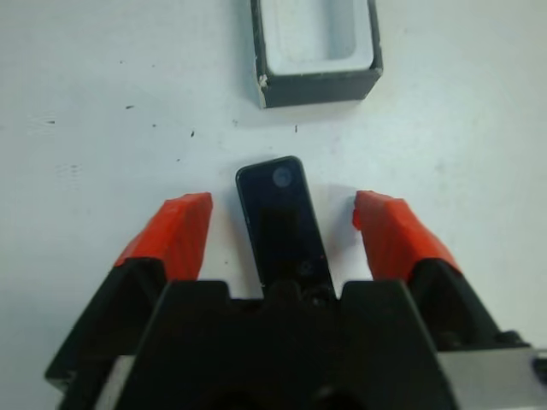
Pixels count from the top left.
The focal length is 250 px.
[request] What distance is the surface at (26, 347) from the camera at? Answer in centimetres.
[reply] It's roughly 11 cm from the lens.
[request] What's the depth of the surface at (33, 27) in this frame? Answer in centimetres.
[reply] The camera is 11 cm from the surface at (33, 27).
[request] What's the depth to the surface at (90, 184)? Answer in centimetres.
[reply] About 12 cm from the camera.
